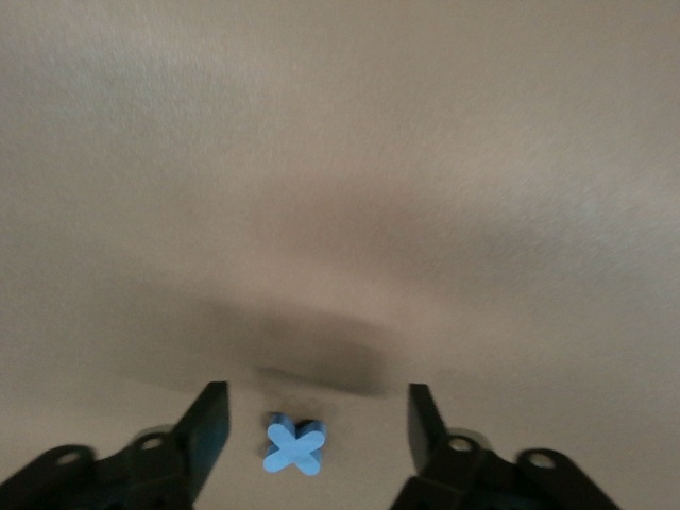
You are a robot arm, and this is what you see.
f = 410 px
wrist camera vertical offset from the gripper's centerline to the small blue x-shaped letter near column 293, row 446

Shift 1.7 cm down to line up.

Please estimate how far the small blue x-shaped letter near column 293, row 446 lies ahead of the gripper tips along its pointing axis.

About 0.6 cm along the axis.

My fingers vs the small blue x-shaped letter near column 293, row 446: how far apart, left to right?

That's 1.1 cm left.

